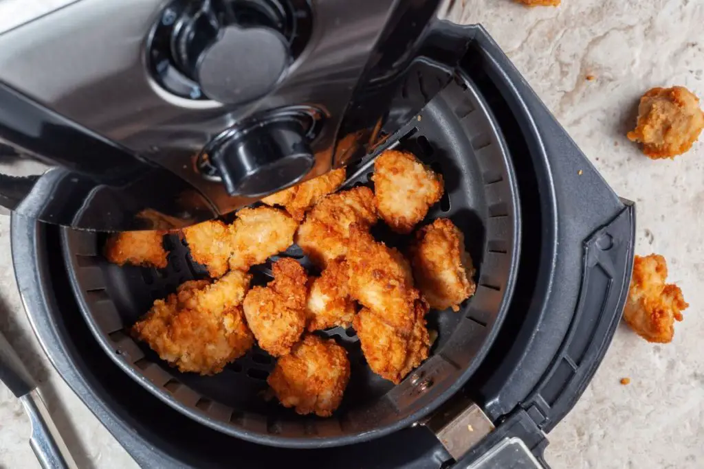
**Question:** How far away does the pile of fried nuggets at [311, 299] sit from the point where this was shot?
A: 0.46 m B: 0.21 m C: 0.31 m
**Answer:** A

**Question:** Between the pile of fried nuggets at [311, 299] and the fried chicken nugget at [199, 325], how far is it?
A: 0.06 m B: 0.10 m
**Answer:** A

**Question:** Do you think the air fryer basket at [368, 394] or the pile of fried nuggets at [311, 299] is bigger in real life?
A: the pile of fried nuggets B: the air fryer basket
**Answer:** B

**Question:** Can you measure the round knob at [262, 158] to the air fryer basket at [368, 394]?
A: 0.07 m B: 0.18 m C: 0.11 m
**Answer:** B

